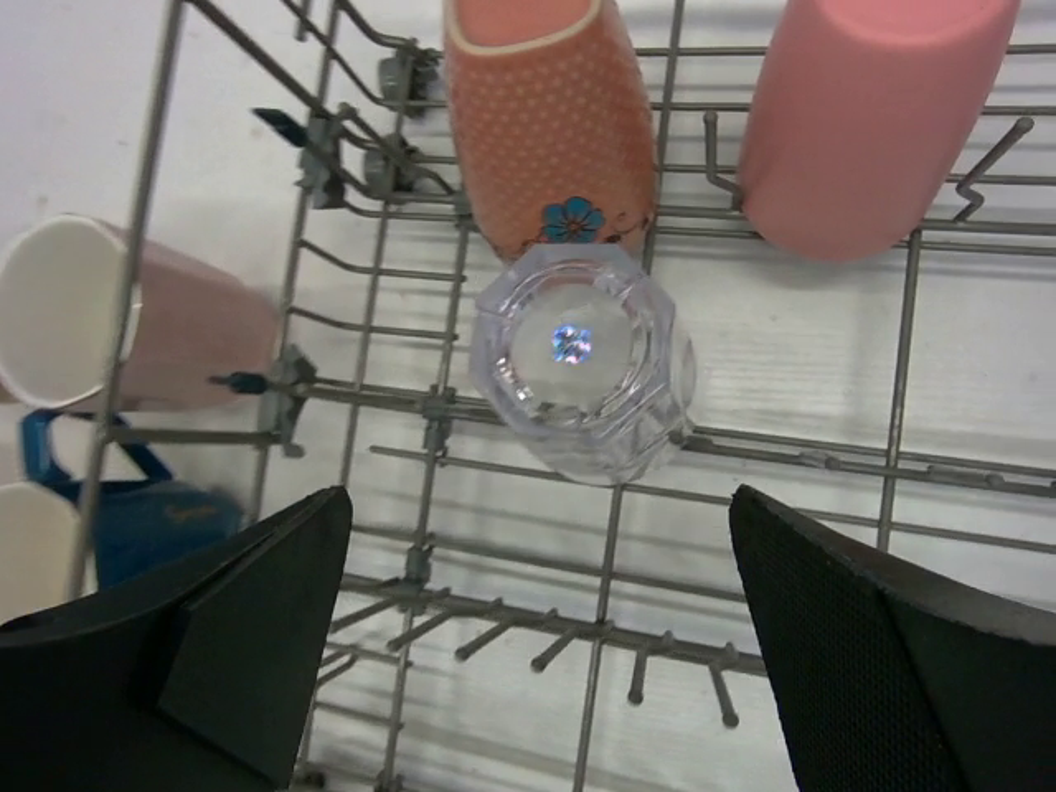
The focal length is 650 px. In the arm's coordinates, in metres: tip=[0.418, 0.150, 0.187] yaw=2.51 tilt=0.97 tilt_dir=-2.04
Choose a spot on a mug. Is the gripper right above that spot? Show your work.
Mug: at (152, 520)
Going straight down, the gripper lands at: (588, 474)
Offset right in the picture ≈ -0.205 m
Offset up in the picture ≈ -0.023 m
Picture right, in the arm's axes = (cos(yaw), sin(yaw)) = (cos(2.51), sin(2.51)) = (-0.807, 0.590)
Picture up, in the arm's axes = (-sin(yaw), cos(yaw)) = (-0.590, -0.807)
Move = offset right × picture right + offset up × picture up = -0.205 × (-0.807, 0.590) + (-0.023) × (-0.590, -0.807) = (0.179, -0.102) m
Target = tip + move = (0.418, 0.150) + (0.179, -0.102) = (0.597, 0.048) m
Distance to move = √(0.179² + (-0.102)²) = 0.206 m
Lined up (within 0.02 m)? 0.206 ≥ 0.02, so no
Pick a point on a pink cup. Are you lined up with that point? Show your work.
Pink cup: at (875, 86)
Going straight down, the gripper lands at: (588, 474)
Offset right in the picture ≈ 0.087 m
Offset up in the picture ≈ 0.108 m
Picture right, in the arm's axes = (cos(yaw), sin(yaw)) = (cos(2.51), sin(2.51)) = (-0.807, 0.590)
Picture up, in the arm's axes = (-sin(yaw), cos(yaw)) = (-0.590, -0.807)
Move = offset right × picture right + offset up × picture up = 0.087 × (-0.807, 0.590) + 0.108 × (-0.590, -0.807) = (-0.134, -0.036) m
Target = tip + move = (0.418, 0.150) + (-0.134, -0.036) = (0.284, 0.114) m
Distance to move = √((-0.134)² + (-0.036)²) = 0.139 m
Lined up (within 0.02 m)? 0.139 ≥ 0.02, so no
